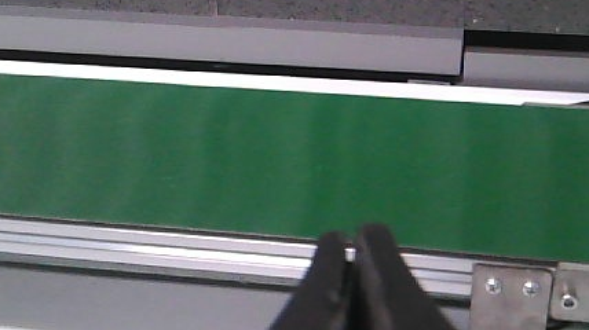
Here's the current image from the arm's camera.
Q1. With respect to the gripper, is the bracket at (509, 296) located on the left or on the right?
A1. right

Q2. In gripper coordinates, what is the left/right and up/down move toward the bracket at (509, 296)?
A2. 67 mm to the right, 117 mm down

